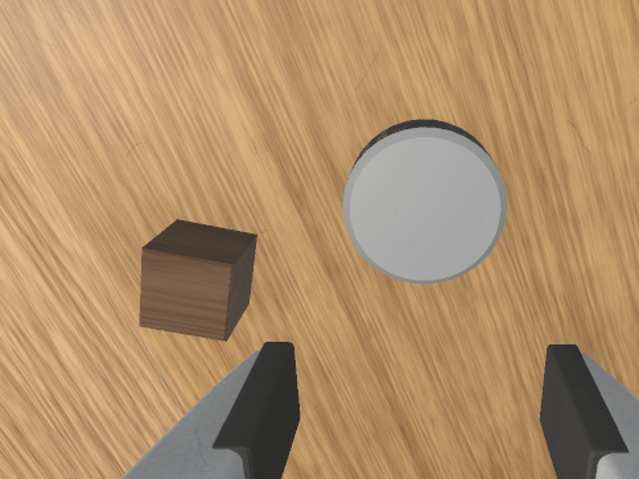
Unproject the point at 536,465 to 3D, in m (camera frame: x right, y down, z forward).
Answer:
(0.152, 0.159, 0.357)

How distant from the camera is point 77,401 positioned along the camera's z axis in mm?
394

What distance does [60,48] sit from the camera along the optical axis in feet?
1.000

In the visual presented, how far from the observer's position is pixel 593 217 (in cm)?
28.8

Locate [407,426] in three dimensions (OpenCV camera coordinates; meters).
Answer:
(0.061, 0.127, 0.361)

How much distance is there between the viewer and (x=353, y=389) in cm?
35.6

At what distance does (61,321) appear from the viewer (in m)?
0.371

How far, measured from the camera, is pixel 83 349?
37.7cm

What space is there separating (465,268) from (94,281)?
226 millimetres

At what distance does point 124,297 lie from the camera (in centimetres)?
35.5

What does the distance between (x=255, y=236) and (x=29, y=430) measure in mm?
224

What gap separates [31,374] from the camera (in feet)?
1.281
